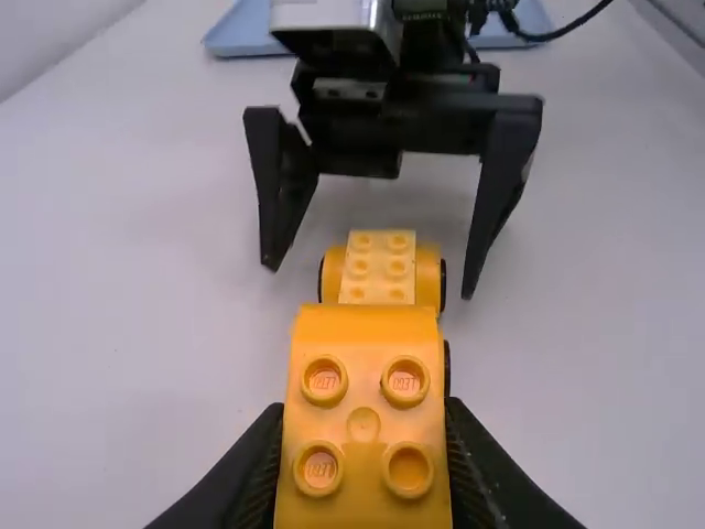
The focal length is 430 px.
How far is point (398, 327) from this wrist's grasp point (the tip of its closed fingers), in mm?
23

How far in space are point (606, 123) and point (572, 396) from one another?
0.242m

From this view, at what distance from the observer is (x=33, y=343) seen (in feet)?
0.734

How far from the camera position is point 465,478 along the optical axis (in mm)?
69

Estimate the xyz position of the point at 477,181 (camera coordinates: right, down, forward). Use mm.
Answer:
(78, -59, 292)

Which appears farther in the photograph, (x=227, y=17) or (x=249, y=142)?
(x=227, y=17)

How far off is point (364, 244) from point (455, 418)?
0.124m

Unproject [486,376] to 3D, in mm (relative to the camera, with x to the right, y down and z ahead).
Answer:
(56, 49, 194)

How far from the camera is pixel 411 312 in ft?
0.332

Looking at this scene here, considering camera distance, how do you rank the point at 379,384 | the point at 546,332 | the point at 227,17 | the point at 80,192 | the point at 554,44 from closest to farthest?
the point at 379,384
the point at 546,332
the point at 80,192
the point at 554,44
the point at 227,17

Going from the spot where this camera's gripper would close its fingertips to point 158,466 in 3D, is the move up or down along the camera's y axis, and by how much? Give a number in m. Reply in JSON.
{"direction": "down", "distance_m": 0.047}

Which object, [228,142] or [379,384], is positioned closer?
[379,384]

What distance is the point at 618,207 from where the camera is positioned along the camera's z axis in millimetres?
265

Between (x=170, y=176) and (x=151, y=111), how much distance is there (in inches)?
4.75

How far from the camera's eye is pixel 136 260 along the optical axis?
0.261 meters

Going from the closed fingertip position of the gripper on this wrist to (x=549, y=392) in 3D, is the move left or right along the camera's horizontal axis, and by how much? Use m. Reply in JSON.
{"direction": "right", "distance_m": 0.081}

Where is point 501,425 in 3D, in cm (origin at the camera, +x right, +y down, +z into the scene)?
(5.8, 6.5, 17.8)

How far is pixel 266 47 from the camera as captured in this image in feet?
1.505

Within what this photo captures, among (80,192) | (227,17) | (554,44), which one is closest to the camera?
(80,192)

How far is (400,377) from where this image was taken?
8.9cm

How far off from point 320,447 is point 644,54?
1.616ft

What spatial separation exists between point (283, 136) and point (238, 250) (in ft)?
0.270

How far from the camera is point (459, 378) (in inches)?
7.64

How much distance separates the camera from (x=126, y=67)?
0.475 m

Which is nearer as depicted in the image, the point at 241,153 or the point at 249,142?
the point at 249,142

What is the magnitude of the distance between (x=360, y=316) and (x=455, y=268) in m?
0.151

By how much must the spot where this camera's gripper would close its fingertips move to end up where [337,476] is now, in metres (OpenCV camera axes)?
(-0.005, 0.003, -0.017)
